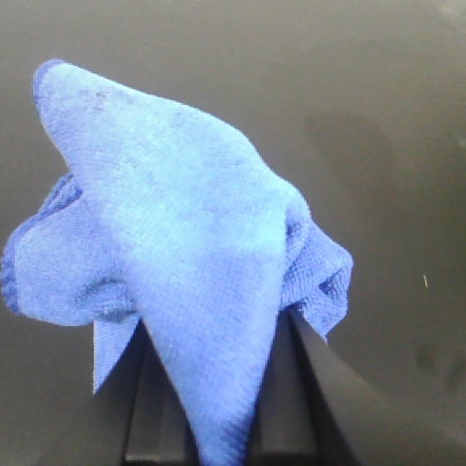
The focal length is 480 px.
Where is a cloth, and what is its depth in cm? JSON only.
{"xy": [173, 243], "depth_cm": 10.5}
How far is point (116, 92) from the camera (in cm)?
12.9
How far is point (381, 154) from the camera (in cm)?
48.4
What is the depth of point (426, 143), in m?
0.50
